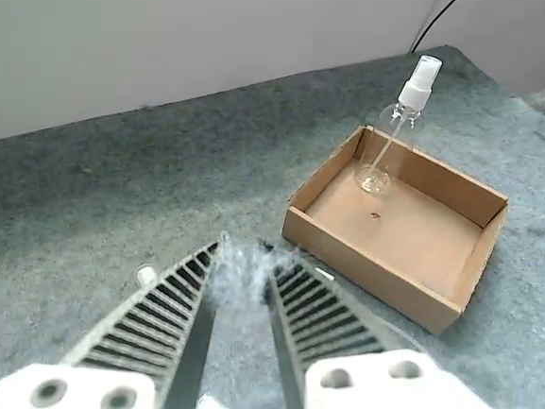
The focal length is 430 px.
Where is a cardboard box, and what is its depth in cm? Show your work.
Pixel: (366, 278)
Opposite edges: (318, 168), (481, 272)
Span in pixels = sqrt((481 - 318)^2 + (272 - 168)^2) = 193 px
True span ≈ 15.9 cm
Depth = focal length * true span / span in pixels = 430 * 15.9 / 193 = 35.4 cm
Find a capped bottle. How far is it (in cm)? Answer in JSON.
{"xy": [403, 111], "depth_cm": 37.3}
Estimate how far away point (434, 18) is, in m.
0.635
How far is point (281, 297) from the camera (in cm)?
10.7
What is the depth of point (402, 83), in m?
0.586
